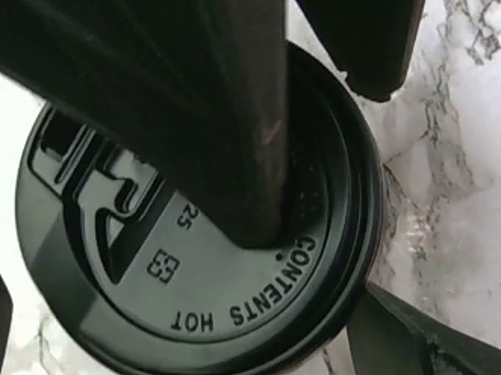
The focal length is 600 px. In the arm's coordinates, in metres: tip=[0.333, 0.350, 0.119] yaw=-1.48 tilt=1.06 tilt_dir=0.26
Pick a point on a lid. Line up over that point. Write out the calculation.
Lid: at (165, 262)
Going straight down, the gripper lands at: (175, 297)
Error right in the picture ~ 0.004 m
Error up in the picture ~ 0.007 m
Picture right, in the arm's axes = (cos(yaw), sin(yaw)) = (cos(-1.48), sin(-1.48)) = (0.091, -0.996)
Picture up, in the arm's axes = (-sin(yaw), cos(yaw)) = (0.996, 0.091)
Move = error right * picture right + error up * picture up = 0.004 * (0.091, -0.996) + 0.007 * (0.996, 0.091) = (0.007, -0.003) m
Target = tip + move = (0.333, 0.350) + (0.007, -0.003) = (0.340, 0.347) m
Distance to move = sqrt(0.007**2 + (-0.003)**2) = 0.008 m
Already lined up (within 0.02 m)? 0.008 < 0.02, so yes
